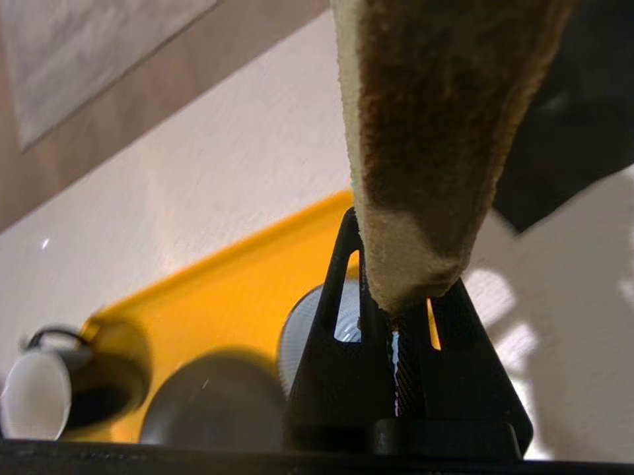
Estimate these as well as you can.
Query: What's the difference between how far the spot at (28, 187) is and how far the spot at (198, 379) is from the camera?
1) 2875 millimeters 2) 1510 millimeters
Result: 2) 1510 millimeters
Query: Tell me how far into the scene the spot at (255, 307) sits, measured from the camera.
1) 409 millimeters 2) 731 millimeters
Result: 1) 409 millimeters
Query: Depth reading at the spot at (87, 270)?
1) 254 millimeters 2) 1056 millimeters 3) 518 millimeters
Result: 3) 518 millimeters
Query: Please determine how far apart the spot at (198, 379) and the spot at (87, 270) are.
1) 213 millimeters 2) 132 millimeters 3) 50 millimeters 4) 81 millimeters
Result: 1) 213 millimeters
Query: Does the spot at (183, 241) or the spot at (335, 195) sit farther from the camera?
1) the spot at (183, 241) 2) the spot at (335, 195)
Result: 1) the spot at (183, 241)
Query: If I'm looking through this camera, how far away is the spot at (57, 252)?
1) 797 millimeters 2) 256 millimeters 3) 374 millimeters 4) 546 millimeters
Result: 4) 546 millimeters
